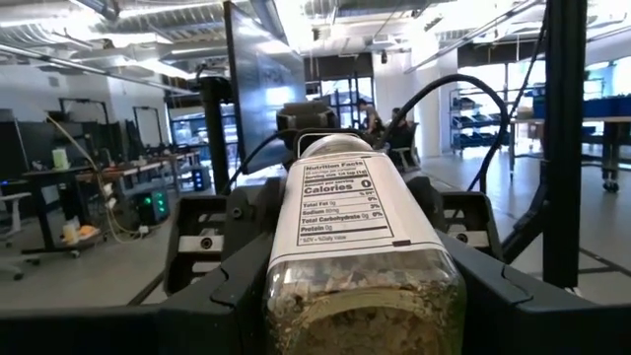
**Depth reading at the point at x=153, y=20? Give it in m.**
roughly 4.01 metres

**Need to know if the point at x=268, y=332 is further from the camera than the point at x=500, y=38.**
nope

**Estimate the camera's range to the point at x=68, y=300. Give it in m.**
roughly 2.54 metres

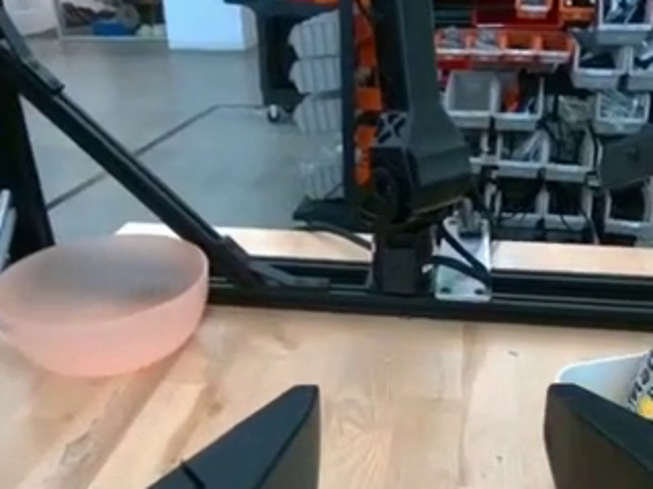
**Depth reading at the point at x=330, y=109? Give it in m.**
roughly 2.76 metres

**Need to know if the point at x=46, y=436 is further from the camera than the point at x=582, y=123.**
nope

**Estimate the camera's range to the point at x=291, y=367. Give it in m.**
roughly 0.54 metres

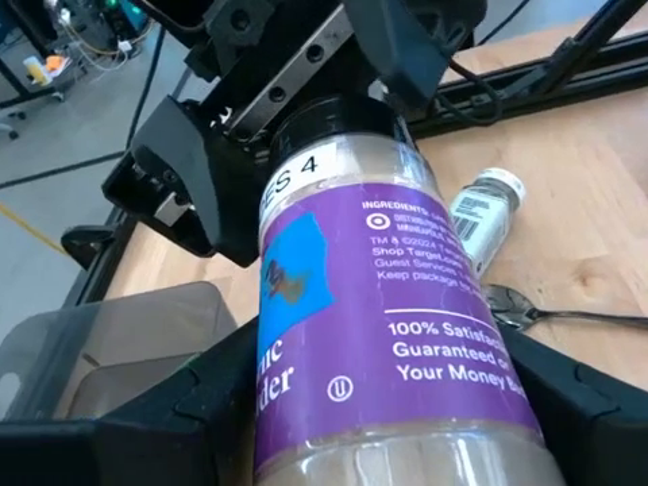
**Depth reading at the point at x=313, y=204? Give it in m.**
roughly 0.09 metres

**Need to know if the point at x=479, y=209 is further from the camera than the point at x=307, y=207.**
yep

**Estimate the camera's range to the point at x=265, y=257. Give it in m.**
roughly 0.09 metres

